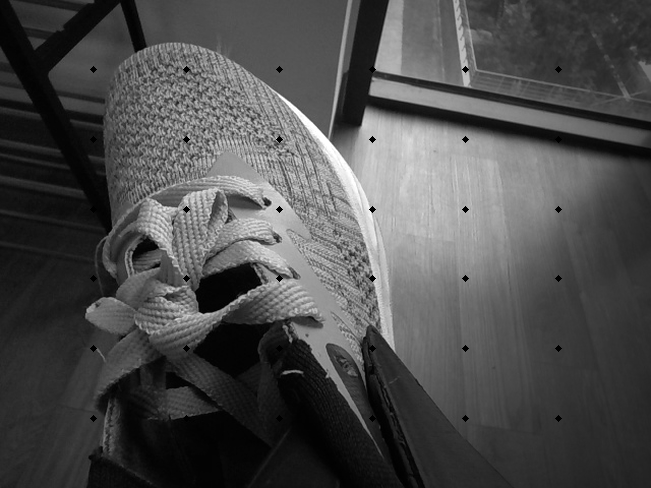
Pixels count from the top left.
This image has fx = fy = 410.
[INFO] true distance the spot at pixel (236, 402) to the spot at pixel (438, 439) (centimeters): 4.4
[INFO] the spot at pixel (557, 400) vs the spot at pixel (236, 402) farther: spot at pixel (557, 400)
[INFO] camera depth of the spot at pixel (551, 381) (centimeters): 67.3
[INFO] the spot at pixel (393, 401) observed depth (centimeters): 6.9
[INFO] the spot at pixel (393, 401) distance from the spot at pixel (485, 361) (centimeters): 68.1
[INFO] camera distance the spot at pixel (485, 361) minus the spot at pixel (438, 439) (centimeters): 61.6
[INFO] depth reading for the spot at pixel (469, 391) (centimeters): 65.2
